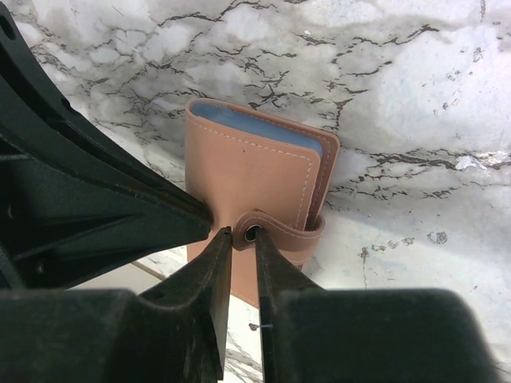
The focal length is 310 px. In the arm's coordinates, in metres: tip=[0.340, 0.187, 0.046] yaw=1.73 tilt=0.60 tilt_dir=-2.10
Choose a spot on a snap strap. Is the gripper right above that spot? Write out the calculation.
Snap strap: pixel (287, 231)
Where the gripper would land: (246, 233)
Error right in the picture ≈ 0.019 m
Error up in the picture ≈ 0.005 m
Picture right, in the arm's axes = (cos(yaw), sin(yaw)) = (cos(1.73), sin(1.73)) = (-0.159, 0.987)
Picture up, in the arm's axes = (-sin(yaw), cos(yaw)) = (-0.987, -0.159)
Move = error right × picture right + error up × picture up = 0.019 × (-0.159, 0.987) + 0.005 × (-0.987, -0.159) = (-0.008, 0.018) m
Goal = tip + move = (0.340, 0.187) + (-0.008, 0.018) = (0.332, 0.205) m
Distance to move = √((-0.008)² + 0.018²) = 0.01970 m
Lined up (within 0.02 m)? 0.01970 < 0.02, so yes
